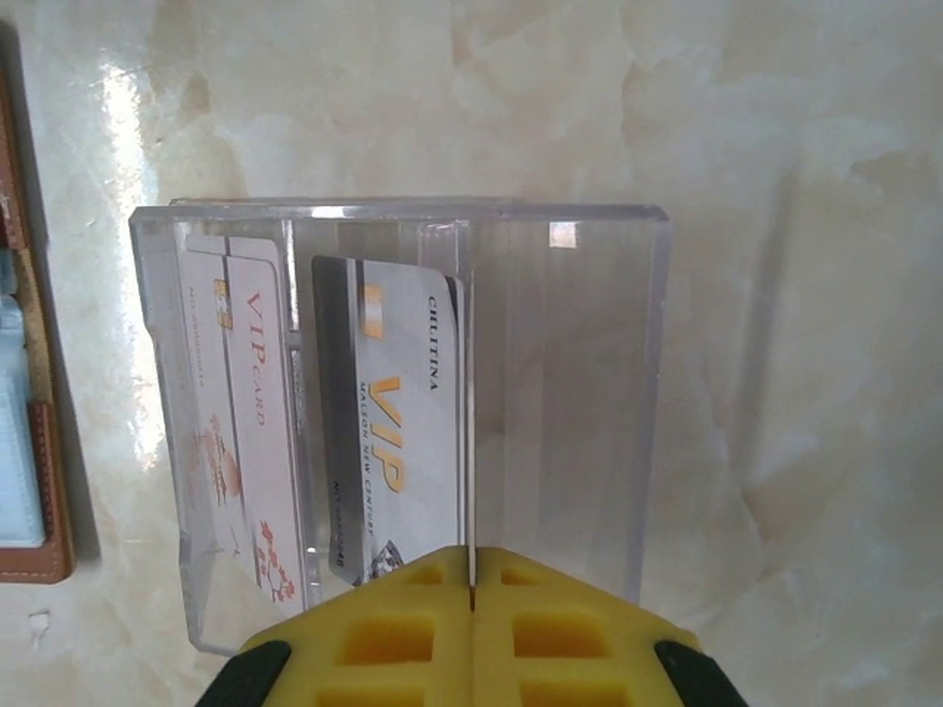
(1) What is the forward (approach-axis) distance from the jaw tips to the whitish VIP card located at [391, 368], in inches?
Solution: That'd be 1.4in.
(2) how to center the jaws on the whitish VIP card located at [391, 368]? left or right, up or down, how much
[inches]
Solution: It needs 0.6in to the left and 0.8in up.
